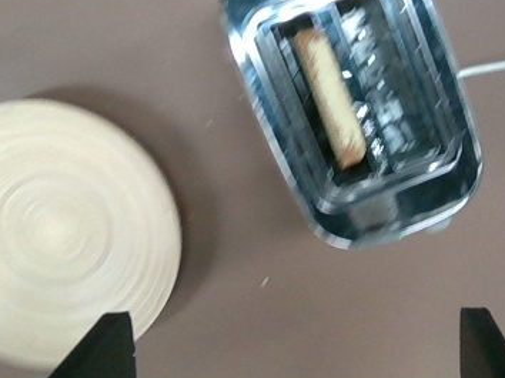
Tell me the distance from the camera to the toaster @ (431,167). Looks like 43.1 cm.
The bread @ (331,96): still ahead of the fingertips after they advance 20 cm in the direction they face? yes
